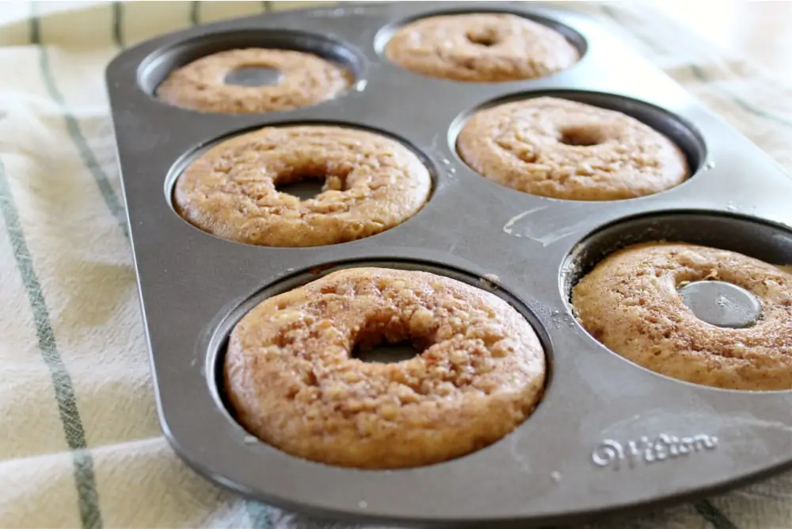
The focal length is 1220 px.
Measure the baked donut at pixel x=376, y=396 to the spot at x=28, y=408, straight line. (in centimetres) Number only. 9.9
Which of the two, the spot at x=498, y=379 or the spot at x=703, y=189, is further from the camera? spot at x=703, y=189
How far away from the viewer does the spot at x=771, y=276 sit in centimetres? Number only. 35.9
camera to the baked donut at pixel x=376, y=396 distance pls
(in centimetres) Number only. 30.7
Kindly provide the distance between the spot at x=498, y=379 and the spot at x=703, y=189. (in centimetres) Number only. 11.7
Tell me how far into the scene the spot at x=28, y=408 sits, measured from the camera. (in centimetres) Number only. 33.3
